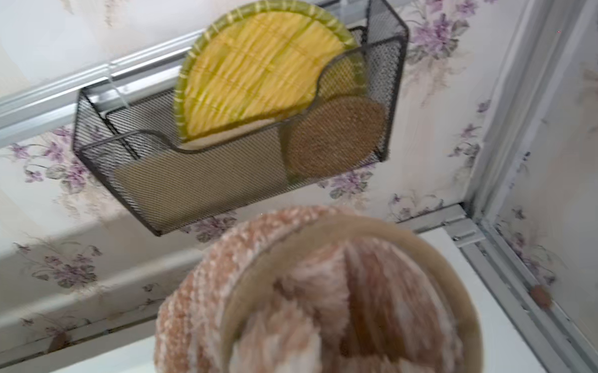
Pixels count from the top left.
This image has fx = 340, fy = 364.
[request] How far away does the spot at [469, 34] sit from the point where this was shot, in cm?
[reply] Close to 42.2 cm.
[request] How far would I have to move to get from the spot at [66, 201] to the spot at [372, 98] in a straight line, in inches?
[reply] roughly 15.2 in
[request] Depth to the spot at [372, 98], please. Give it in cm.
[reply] It's roughly 31.3 cm from the lens.
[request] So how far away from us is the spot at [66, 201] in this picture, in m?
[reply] I'd estimate 0.396 m.
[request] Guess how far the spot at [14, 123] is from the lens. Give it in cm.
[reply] Roughly 27.4 cm.
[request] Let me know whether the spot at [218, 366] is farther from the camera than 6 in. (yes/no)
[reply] no
